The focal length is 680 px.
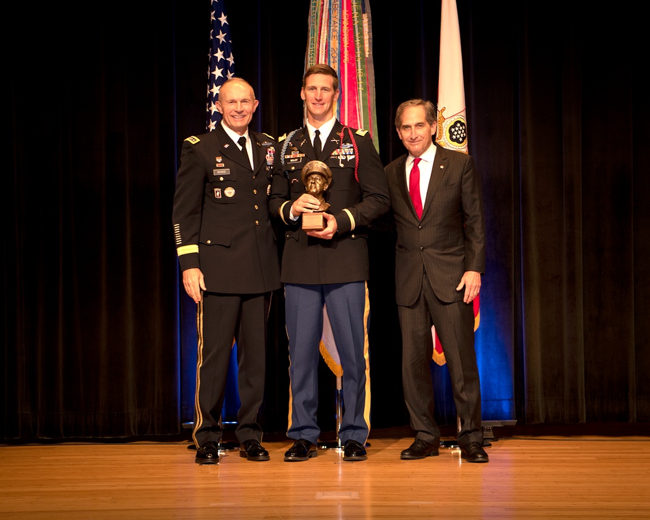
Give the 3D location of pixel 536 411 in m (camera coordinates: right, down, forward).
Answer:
(1.25, 0.90, 4.00)

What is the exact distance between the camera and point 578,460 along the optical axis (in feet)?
10.5

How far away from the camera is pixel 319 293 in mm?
3227

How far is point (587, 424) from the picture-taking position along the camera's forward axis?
407 cm

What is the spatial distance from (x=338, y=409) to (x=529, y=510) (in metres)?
1.32

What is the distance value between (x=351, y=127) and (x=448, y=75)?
24.2 inches

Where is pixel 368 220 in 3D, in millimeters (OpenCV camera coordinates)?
(205, -187, 3160)

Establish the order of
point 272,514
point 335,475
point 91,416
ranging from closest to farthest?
point 272,514, point 335,475, point 91,416

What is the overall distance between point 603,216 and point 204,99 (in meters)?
2.50

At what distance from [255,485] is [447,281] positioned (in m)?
1.27

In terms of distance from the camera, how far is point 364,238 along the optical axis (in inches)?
128

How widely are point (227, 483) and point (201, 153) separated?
1513 millimetres

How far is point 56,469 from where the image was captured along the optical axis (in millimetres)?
3207

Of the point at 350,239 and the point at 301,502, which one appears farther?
the point at 350,239

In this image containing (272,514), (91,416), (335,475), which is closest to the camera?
(272,514)

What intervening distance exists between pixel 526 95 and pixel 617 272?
3.90 ft

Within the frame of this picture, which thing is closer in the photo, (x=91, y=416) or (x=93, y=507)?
(x=93, y=507)

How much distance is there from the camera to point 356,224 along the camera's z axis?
313 cm

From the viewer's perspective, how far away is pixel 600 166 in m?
4.07

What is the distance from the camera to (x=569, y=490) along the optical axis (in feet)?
8.77

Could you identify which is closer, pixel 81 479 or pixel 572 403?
pixel 81 479

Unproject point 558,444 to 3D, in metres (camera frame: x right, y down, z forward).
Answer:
(1.24, 0.98, 3.60)

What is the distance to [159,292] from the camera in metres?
3.98
